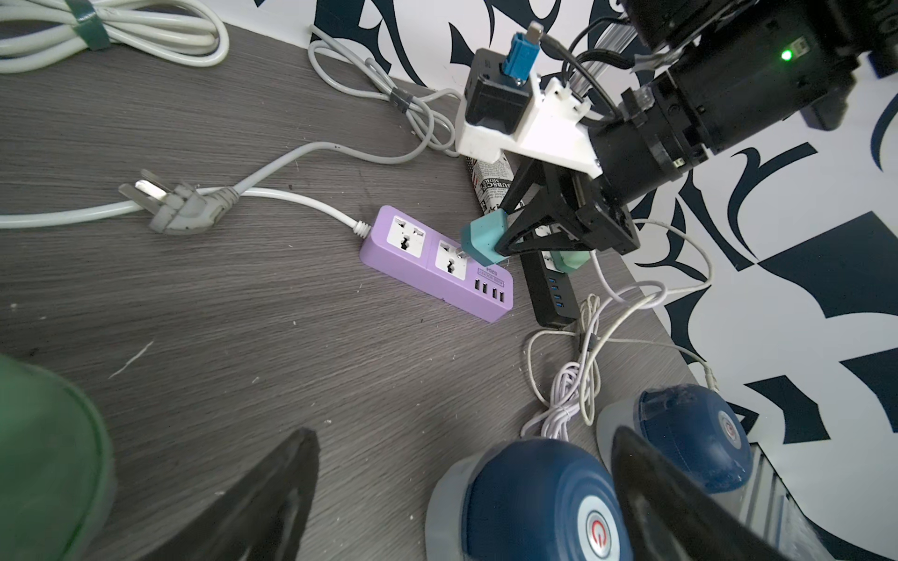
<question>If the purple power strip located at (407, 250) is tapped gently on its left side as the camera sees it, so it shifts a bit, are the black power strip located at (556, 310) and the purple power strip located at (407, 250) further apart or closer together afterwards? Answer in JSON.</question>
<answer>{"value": "closer together"}</answer>
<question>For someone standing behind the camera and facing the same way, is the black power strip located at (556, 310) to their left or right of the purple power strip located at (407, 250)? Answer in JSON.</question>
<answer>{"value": "right"}</answer>
